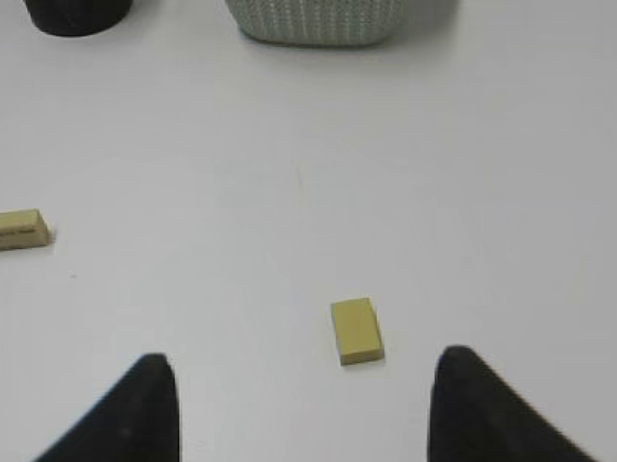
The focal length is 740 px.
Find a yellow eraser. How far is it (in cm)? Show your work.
Position in the image: (357, 327)
Endpoints: (350, 299), (363, 360)
Span in pixels = √((363 − 350)² + (360 − 299)²) = 62 px
Physical span ≈ 3.3 cm
Depth = focal length × physical span ÷ span in pixels = 740 × 3.3 ÷ 62 = 39.4 cm
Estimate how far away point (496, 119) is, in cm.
47.4
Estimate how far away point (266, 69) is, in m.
0.52
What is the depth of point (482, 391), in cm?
10.2
